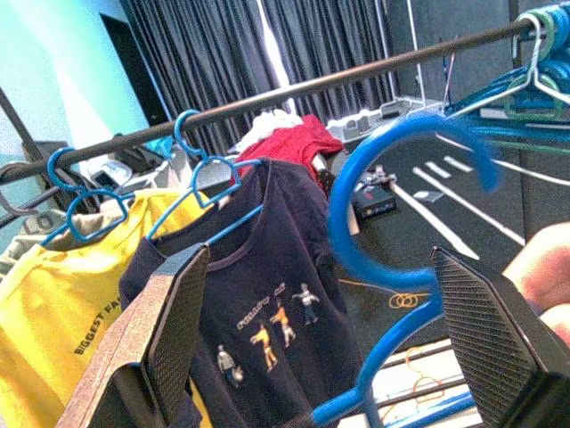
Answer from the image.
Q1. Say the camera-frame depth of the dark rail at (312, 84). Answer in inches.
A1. 17.0 in

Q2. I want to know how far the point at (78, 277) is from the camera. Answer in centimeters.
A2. 47.6 cm

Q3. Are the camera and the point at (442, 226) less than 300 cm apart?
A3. yes

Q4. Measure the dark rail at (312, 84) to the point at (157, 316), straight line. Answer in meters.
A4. 0.401 m

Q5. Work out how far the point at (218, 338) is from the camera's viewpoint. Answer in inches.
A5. 19.7 in

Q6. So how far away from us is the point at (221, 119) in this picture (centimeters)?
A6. 44.1 cm

